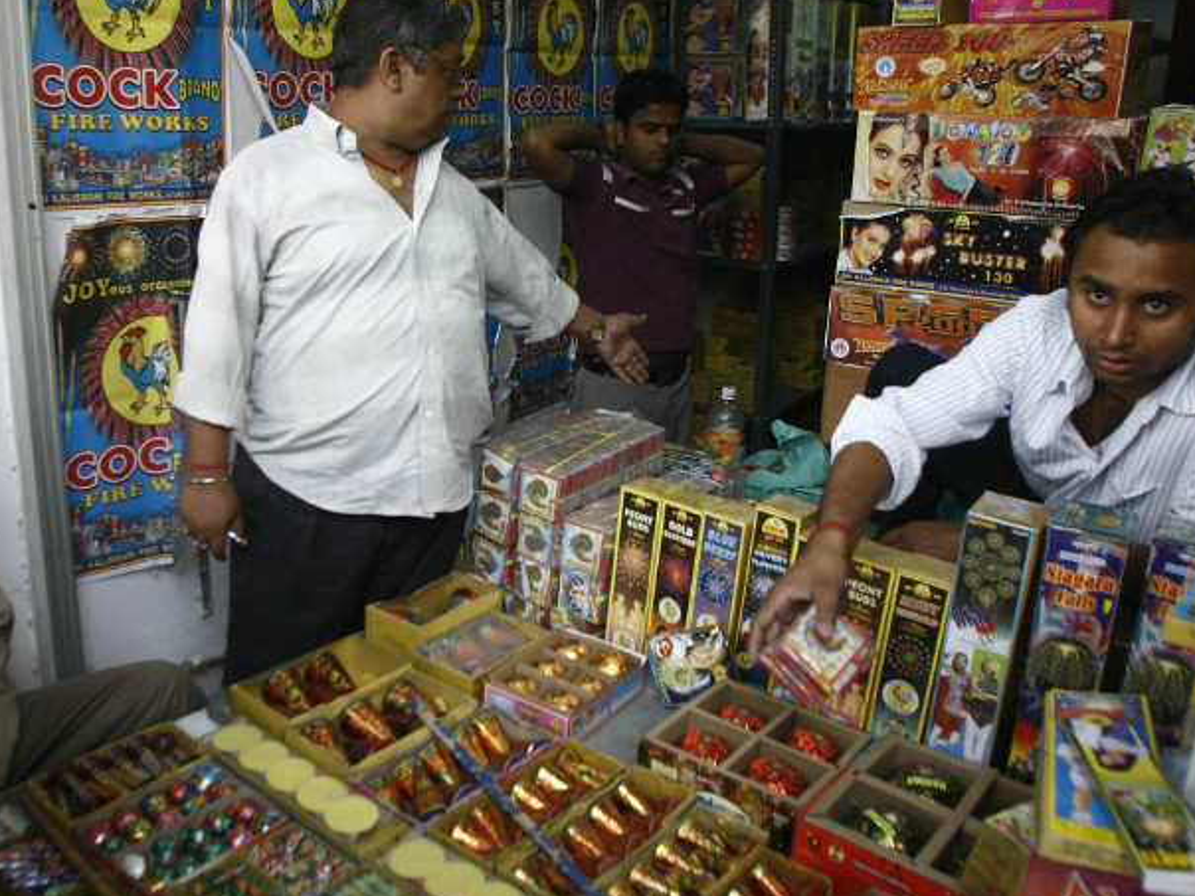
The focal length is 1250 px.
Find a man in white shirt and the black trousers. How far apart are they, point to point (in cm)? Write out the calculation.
Man in white shirt: at (355, 339), depth ~ 187.5 cm
Black trousers: at (319, 570), depth ~ 196.8 cm
Offset across the image ~ 36.2 cm
Depth offset = 196.8 - 187.5 = 9.3 cm
Straight-line distance = sqrt(offset across the image**2 + depth offset**2) = sqrt(36.2**2 + 9.3**2) = 37.4 cm
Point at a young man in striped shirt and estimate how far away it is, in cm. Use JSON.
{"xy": [1055, 394], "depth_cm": 159.3}
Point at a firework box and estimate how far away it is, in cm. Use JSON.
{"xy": [1002, 68], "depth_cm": 223.4}
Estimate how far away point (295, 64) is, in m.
2.275
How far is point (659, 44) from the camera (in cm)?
320.5
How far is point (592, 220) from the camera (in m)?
2.926
